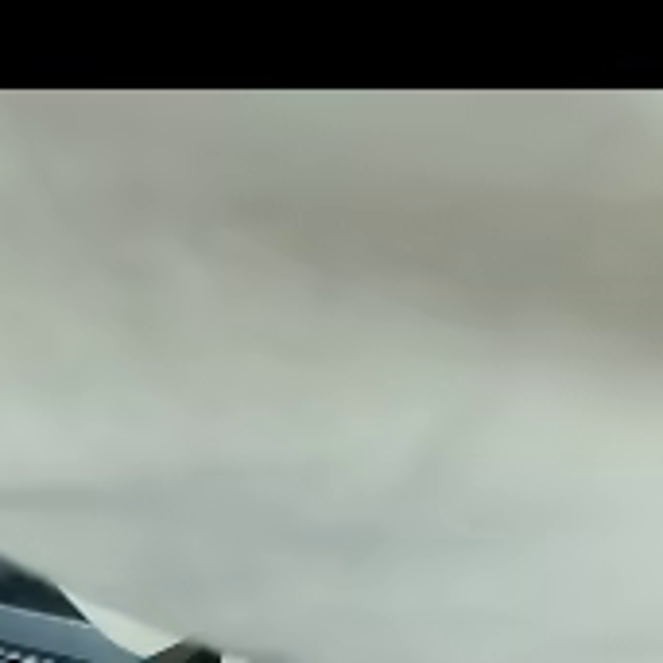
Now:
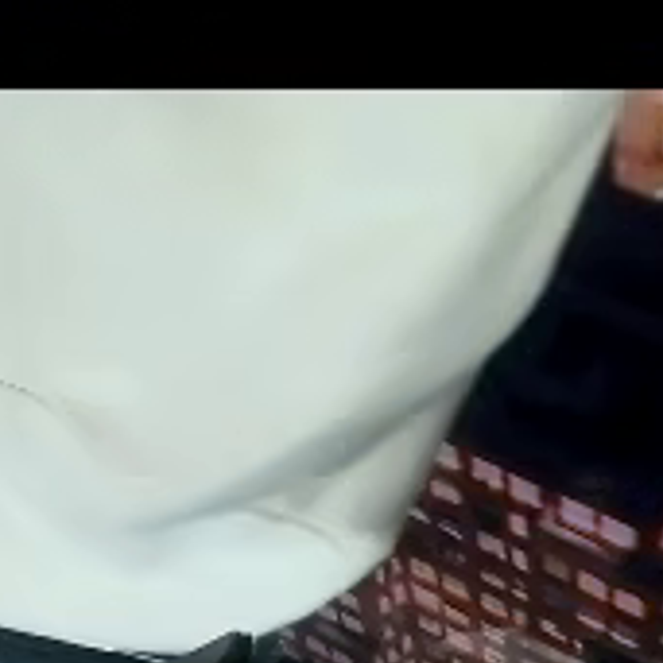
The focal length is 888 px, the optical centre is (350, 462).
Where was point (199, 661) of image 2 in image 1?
on the gripper
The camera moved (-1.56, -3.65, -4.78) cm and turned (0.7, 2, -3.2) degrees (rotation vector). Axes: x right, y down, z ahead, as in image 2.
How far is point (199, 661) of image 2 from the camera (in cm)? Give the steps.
Match in image 1: it moves with the camera, so can't triangulate
Estimated depth ≈ 13.8 cm
